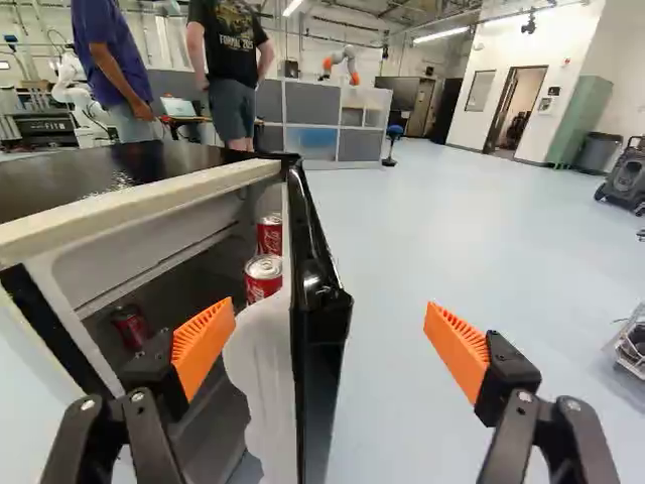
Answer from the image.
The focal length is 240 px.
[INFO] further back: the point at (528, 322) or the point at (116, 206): The point at (528, 322).
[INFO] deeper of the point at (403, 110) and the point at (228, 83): The point at (403, 110).
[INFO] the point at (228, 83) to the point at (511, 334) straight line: 8.1 ft.
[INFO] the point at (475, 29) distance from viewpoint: 21.2 ft.
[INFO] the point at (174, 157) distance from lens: 1.5 ft.
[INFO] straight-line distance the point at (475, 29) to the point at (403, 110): 8.7 ft.
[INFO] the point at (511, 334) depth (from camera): 4.0 ft.
